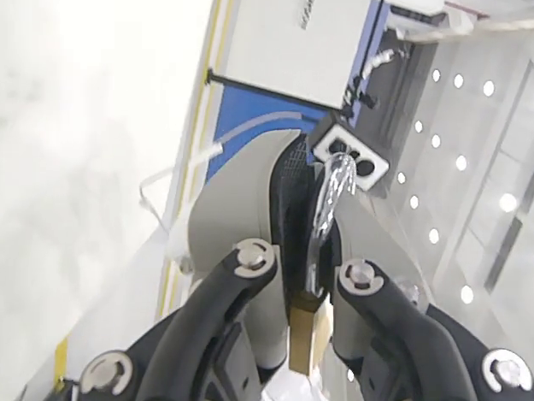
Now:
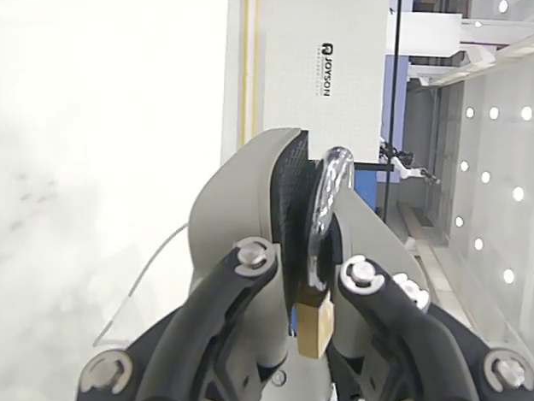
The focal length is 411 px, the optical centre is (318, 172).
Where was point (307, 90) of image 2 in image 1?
[284, 17]
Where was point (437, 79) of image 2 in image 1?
[412, 35]
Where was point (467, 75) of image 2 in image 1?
[443, 38]
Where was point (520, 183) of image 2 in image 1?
[465, 153]
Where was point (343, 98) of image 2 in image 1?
[318, 34]
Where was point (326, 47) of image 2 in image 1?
out of view
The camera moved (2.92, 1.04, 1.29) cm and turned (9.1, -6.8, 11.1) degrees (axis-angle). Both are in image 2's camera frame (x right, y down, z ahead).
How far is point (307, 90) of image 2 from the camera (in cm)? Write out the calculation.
In image 1: (284, 17)
Lens distortion: small
With the camera's turn undone = (284, 17) rotated by (-9.1, 6.8, -11.1) degrees = (311, 93)
Shift in x = 311 - 307 = 4 px, too small to triangulate
Estimated depth ~ 313.8 cm
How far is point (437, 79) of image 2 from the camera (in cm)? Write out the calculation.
In image 1: (412, 35)
Lens distortion: small
With the camera's turn undone = (412, 35) rotated by (-9.1, 6.8, -11.1) degrees = (438, 81)
Shift in y = 81 - 79 = 2 px, too small to triangulate
Estimated depth ~ 775.6 cm
